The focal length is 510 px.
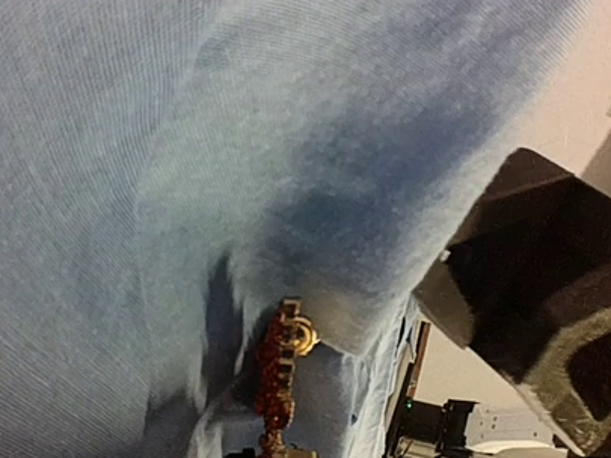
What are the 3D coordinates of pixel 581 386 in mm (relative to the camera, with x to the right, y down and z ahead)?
(77, 44, 124)

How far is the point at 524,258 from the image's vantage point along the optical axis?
15.8 cm

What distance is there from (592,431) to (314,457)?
86 millimetres

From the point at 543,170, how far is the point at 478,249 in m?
0.033

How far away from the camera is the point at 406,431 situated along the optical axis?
2.341ft

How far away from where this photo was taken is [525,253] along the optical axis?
158mm

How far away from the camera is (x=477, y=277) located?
0.156 meters

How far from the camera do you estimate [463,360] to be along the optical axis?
0.871 metres

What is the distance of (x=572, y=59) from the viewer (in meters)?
0.626

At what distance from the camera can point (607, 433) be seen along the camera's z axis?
0.122 meters

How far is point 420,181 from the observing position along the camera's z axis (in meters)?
0.088

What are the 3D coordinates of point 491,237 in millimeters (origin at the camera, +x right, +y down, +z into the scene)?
(57, 3, 153)

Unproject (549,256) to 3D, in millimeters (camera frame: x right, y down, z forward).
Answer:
(79, 9, 155)

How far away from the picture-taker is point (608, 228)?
0.463ft

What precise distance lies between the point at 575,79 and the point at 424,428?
54.5cm
